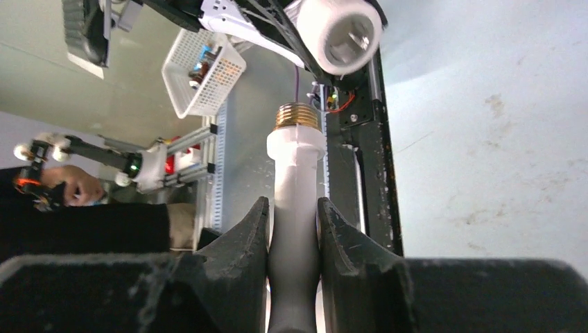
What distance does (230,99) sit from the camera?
89.0cm

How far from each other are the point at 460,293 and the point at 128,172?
1.11 m

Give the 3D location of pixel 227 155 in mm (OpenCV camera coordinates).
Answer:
(-195, -31, 840)

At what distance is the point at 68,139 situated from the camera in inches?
32.91

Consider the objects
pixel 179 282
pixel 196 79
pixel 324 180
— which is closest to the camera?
pixel 179 282

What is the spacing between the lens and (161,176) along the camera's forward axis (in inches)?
39.62

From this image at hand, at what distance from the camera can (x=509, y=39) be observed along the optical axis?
1.459ft

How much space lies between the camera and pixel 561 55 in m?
0.40

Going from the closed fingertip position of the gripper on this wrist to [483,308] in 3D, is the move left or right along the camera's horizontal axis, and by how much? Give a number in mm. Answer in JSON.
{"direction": "right", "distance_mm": 20}

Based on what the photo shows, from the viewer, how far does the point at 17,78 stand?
4.750 feet

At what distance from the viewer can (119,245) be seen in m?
0.90

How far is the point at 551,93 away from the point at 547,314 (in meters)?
0.50

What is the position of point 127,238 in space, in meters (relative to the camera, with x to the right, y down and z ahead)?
(-0.528, 0.224, 0.928)

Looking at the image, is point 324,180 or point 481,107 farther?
point 324,180

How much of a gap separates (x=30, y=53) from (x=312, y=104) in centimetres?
145.3

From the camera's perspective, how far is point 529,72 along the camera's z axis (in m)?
0.42

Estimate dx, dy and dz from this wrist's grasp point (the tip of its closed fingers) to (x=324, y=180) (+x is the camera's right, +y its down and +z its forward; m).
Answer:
(0.057, 0.010, 0.458)

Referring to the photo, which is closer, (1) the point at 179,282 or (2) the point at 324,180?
(1) the point at 179,282

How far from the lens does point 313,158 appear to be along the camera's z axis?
130mm

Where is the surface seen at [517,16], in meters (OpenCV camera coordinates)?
(0.333, -0.226, 0.445)

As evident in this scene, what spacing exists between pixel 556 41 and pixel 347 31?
0.43m

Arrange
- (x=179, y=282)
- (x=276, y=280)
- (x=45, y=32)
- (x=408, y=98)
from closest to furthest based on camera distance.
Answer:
(x=179, y=282), (x=276, y=280), (x=408, y=98), (x=45, y=32)

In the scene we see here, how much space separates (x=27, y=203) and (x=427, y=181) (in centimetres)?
97.8

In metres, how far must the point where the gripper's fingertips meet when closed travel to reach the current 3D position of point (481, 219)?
0.38

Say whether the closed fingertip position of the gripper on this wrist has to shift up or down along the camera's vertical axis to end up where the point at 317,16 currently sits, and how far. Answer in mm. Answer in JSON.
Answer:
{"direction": "up", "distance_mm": 92}

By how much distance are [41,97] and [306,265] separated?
2.06 metres

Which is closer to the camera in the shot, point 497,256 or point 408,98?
point 497,256
